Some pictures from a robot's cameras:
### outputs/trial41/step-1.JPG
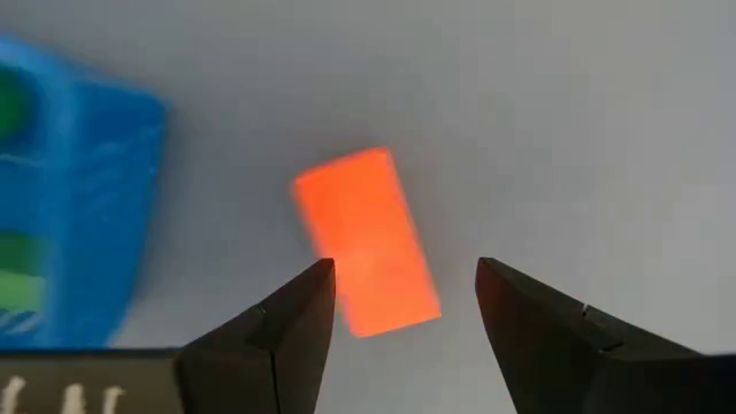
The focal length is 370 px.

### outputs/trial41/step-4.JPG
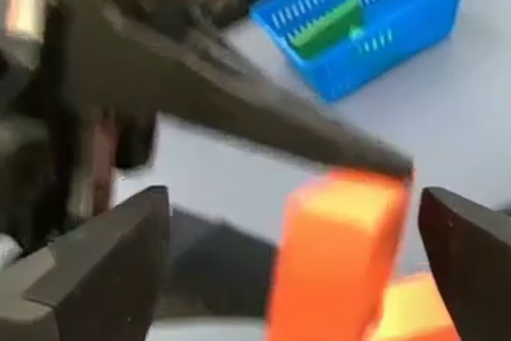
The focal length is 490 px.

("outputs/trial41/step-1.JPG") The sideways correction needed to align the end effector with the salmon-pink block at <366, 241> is 11 millimetres left.
